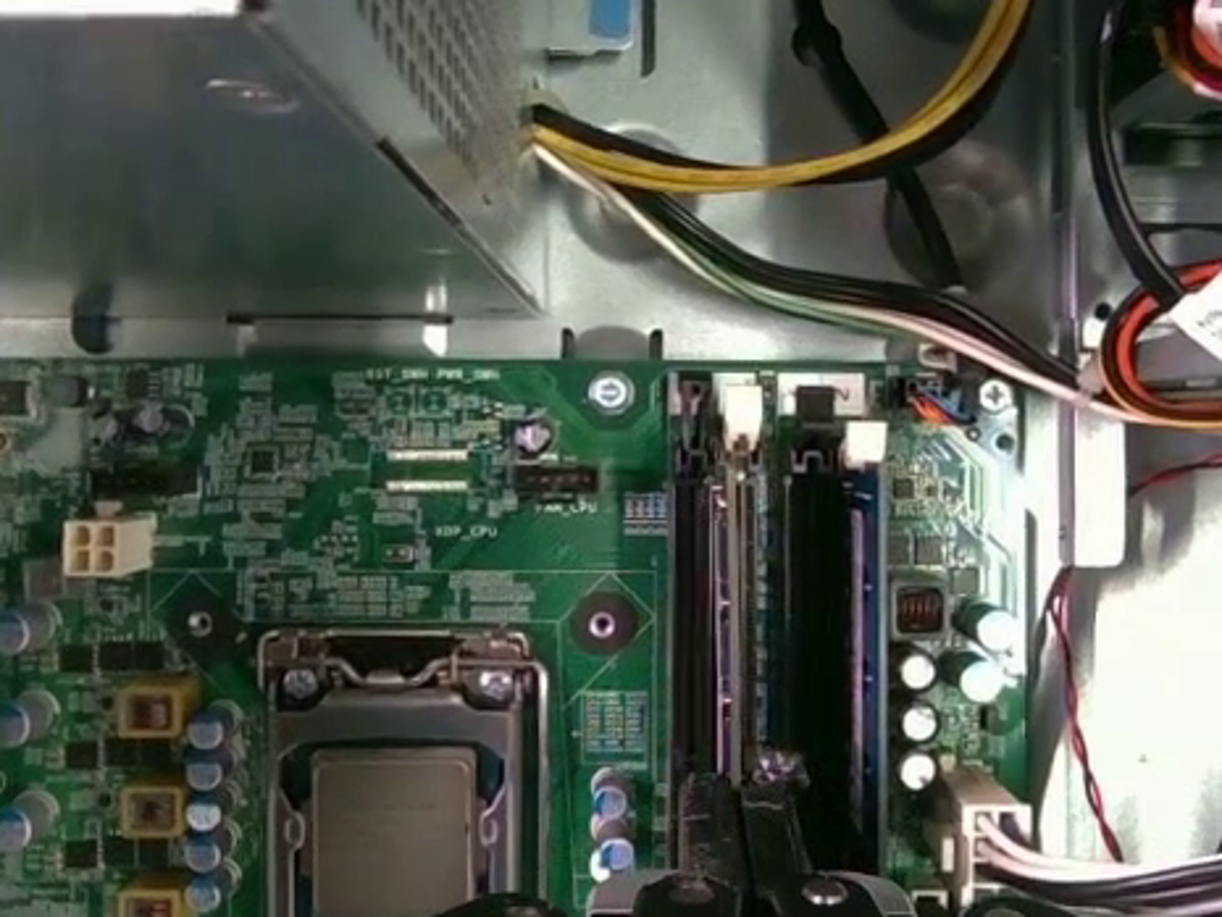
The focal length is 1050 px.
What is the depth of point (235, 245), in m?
0.13
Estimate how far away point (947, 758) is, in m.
0.19
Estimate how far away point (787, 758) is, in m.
0.18
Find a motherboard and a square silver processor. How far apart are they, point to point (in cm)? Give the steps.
Motherboard: pixel (240, 666), depth ≈ 19.4 cm
Square silver processor: pixel (392, 836), depth ≈ 18.9 cm
Offset in the image plane ≈ 4.2 cm
Depth offset = 19.4 - 18.9 = 0.5 cm
Straight-line distance = √(offset in the image plane² + depth offset²) = √(4.2² + 0.5²) = 4.2 cm
